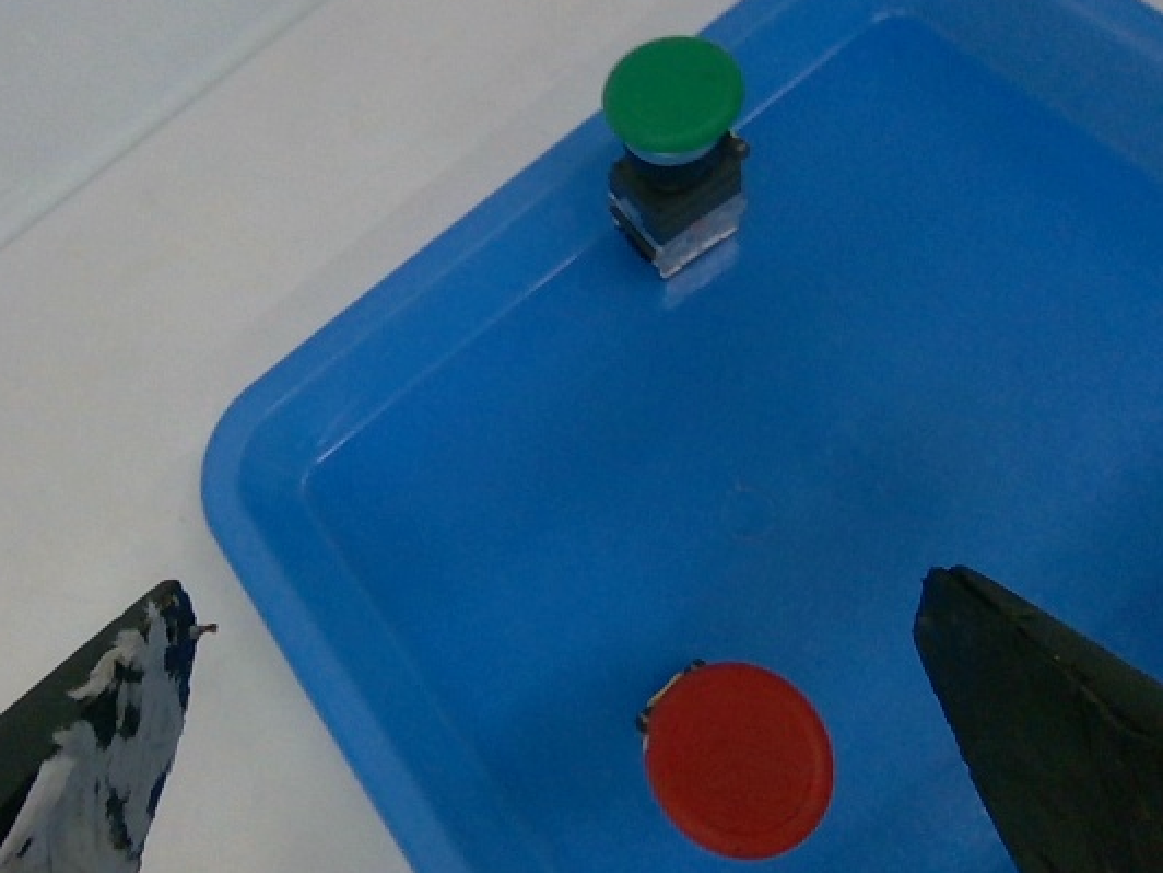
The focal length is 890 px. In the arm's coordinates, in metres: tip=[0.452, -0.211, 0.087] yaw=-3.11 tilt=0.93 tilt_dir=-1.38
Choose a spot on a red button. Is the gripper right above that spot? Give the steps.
Red button: at (739, 760)
Going straight down, the gripper lands at: (651, 697)
Error right in the image ≈ 0.020 m
Error up in the image ≈ -0.017 m
Image right, in the arm's axes = (cos(yaw), sin(yaw)) = (cos(-3.11), sin(-3.11)) = (-1.000, -0.032)
Image up, in the arm's axes = (-sin(yaw), cos(yaw)) = (0.032, -1.000)
Move = error right · image right + error up · image up = 0.020 · (-1.000, -0.032) + (-0.017) · (0.032, -1.000) = (-0.021, 0.016) m
New position = tip + move = (0.452, -0.211) + (-0.021, 0.016) = (0.431, -0.195) m
Distance to move = √((-0.021)² + 0.016²) = 0.026 m
Lined up (within 0.02 m)? 0.026 ≥ 0.02, so no
